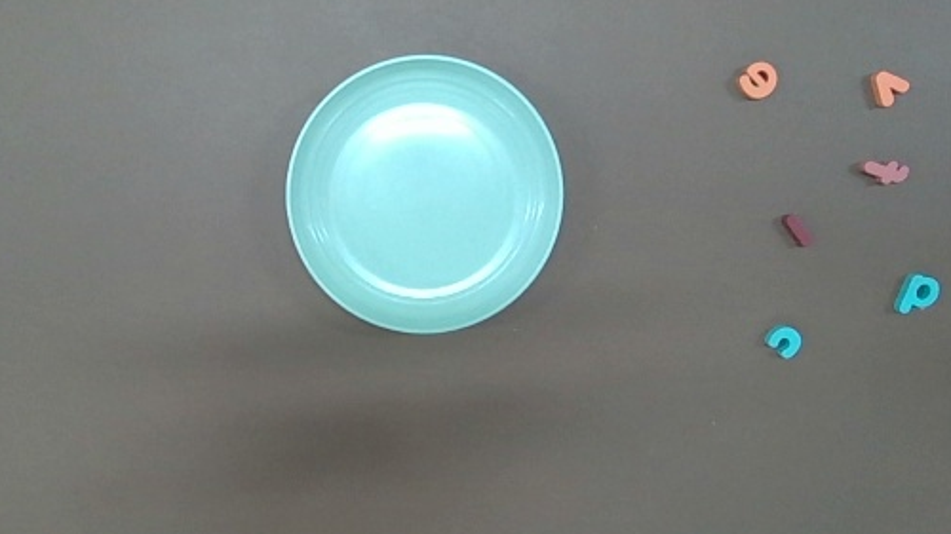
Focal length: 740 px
(1) Please work out how wide the green plate is.
Solution: Just about 19.5 centimetres.
(2) How much distance separates the camera from the green plate?
Solution: 54.0 centimetres from the camera.
